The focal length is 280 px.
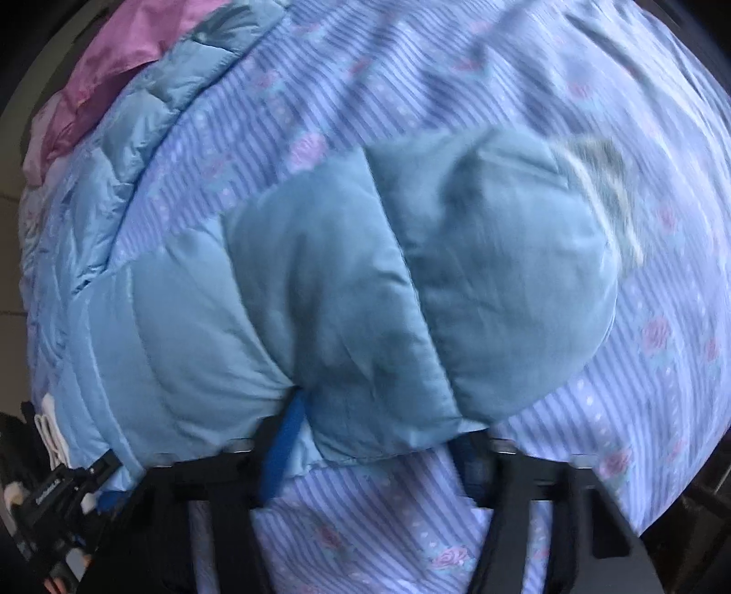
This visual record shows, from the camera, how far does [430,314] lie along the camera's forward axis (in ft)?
0.256

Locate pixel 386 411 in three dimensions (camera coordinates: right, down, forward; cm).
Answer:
(0.5, 3.1, 8.4)

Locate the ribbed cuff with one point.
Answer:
(603,169)

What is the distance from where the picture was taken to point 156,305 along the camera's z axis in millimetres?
99

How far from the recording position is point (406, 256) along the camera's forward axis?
7.8cm

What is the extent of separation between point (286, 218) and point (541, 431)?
12.4 cm

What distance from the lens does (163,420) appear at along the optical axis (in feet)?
0.331

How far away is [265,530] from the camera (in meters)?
0.116

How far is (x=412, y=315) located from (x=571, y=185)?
0.067m

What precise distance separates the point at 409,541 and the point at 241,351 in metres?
0.114

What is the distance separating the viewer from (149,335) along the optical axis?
100 millimetres

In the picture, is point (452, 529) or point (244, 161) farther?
point (244, 161)

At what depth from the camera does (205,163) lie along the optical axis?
0.128 m

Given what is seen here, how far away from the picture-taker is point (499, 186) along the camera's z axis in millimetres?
67

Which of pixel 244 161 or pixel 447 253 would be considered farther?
pixel 244 161

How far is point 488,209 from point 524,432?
8.3 cm

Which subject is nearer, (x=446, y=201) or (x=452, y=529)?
(x=446, y=201)

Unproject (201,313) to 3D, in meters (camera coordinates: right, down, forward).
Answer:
(-0.065, 0.000, 0.094)
